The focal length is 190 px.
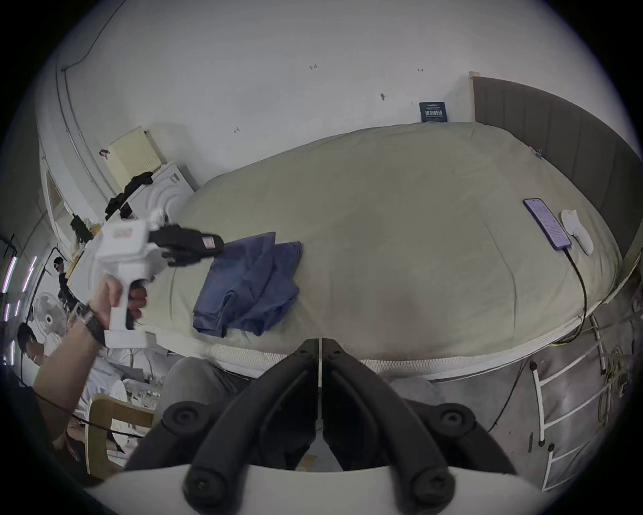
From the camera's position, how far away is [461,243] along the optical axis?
28.8 cm

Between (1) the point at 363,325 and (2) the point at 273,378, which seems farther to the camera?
(1) the point at 363,325

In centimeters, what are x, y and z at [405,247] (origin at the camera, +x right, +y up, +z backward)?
(15.4, 2.0, -32.6)

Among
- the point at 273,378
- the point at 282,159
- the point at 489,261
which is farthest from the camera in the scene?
the point at 282,159

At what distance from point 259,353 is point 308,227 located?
0.290 meters

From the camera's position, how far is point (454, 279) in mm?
257

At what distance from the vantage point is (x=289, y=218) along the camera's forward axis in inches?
19.33

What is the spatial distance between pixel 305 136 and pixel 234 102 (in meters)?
0.560

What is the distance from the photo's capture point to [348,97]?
85.2 cm

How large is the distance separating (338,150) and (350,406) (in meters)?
0.884

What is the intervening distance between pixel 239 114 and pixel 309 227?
1.152m

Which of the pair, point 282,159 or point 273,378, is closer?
point 273,378

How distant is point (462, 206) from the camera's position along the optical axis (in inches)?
13.29

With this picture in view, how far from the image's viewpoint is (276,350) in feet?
0.908

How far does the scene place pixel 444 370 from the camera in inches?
8.04

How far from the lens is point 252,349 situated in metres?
0.297

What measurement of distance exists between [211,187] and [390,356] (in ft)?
4.394

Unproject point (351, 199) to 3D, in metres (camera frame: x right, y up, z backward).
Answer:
(0.075, 0.146, -0.464)

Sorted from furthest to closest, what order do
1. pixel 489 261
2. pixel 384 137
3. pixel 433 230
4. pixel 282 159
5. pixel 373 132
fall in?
pixel 282 159, pixel 373 132, pixel 384 137, pixel 433 230, pixel 489 261

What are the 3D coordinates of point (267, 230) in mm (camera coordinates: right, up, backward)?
(-143, 71, -485)

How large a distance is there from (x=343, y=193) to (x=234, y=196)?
0.526m

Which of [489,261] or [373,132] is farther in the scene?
[373,132]

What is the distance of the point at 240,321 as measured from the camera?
0.959 ft
